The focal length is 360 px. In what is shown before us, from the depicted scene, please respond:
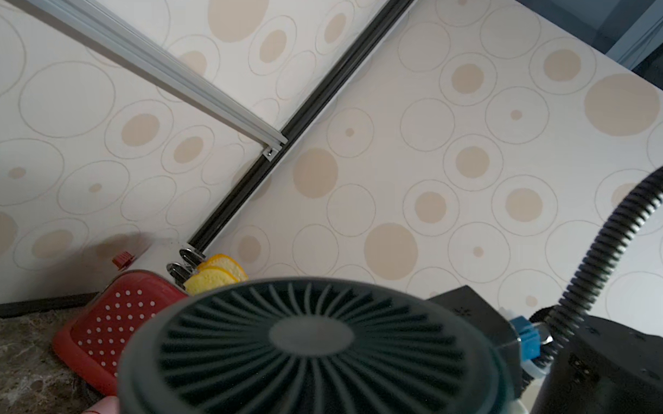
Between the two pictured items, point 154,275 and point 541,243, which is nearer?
point 154,275

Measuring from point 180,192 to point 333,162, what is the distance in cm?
32.3

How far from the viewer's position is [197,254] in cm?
64.3

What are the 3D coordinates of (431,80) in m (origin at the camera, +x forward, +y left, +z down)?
(0.757, -0.202, -0.246)

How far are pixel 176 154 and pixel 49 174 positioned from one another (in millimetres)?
192

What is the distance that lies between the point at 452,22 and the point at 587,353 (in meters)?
0.725

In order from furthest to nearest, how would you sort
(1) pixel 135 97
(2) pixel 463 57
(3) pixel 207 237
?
(3) pixel 207 237 > (2) pixel 463 57 > (1) pixel 135 97

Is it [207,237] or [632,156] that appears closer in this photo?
[632,156]

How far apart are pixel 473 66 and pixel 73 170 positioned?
72.3cm

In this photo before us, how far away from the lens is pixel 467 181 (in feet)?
2.367

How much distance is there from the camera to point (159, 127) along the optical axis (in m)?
0.538

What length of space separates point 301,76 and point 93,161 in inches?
15.98

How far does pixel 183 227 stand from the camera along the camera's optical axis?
78.3cm

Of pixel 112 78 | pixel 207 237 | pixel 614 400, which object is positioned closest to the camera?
pixel 614 400

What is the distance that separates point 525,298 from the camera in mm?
681

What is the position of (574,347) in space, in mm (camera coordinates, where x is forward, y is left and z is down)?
(185, -113, 61)

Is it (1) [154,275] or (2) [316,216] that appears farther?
(2) [316,216]

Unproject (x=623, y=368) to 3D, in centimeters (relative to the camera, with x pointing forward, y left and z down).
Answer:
(17.1, -12.4, 6.4)

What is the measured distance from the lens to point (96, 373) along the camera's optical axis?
0.522 meters

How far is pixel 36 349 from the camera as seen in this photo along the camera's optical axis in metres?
0.507

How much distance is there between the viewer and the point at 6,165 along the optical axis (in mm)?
403

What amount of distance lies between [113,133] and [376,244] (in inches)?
19.96

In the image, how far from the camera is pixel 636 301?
0.640m
